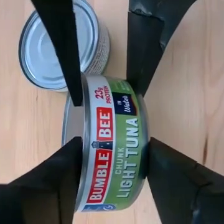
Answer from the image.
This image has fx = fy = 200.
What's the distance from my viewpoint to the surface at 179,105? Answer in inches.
That's 6.7 in.
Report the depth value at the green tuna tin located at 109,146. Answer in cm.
It's about 9.2 cm away.
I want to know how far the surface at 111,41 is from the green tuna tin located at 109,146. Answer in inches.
It comes to 5.2 in.
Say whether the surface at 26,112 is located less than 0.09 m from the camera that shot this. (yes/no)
no
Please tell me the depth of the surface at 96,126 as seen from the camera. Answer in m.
Around 0.092 m.
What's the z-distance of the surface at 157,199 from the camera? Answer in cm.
Looks like 8.9 cm.
